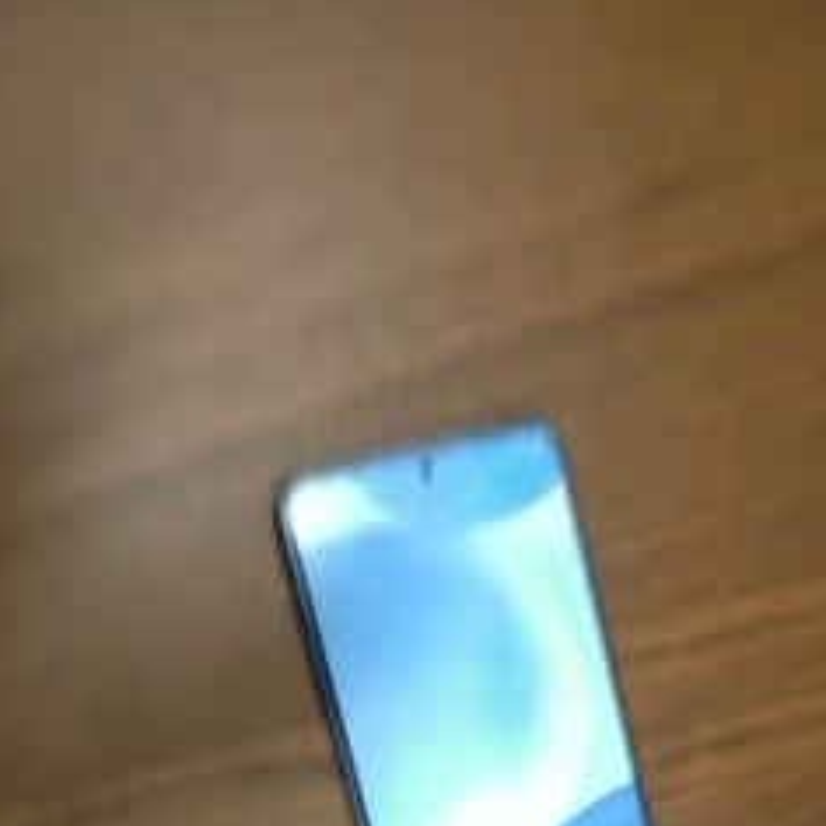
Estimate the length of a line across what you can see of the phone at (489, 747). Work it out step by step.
Actual size: about 7.4 cm
Endpoints: (352, 782), (624, 714)
Size in the image = sqrt((624 - 352)^2 + (782 - 714)^2) = 280 px
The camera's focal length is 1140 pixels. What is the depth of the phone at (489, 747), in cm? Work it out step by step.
Distance = focal length * actual size / size in the image = 1140 * 7.4 / 280 = 30.1 cm
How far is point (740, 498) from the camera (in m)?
0.329
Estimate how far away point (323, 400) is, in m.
0.285
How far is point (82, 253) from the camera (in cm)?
26.5
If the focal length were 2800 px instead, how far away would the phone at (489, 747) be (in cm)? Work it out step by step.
Distance = focal length * actual size / size in the image = 2800 * 7.4 / 280 = 74.0 cm
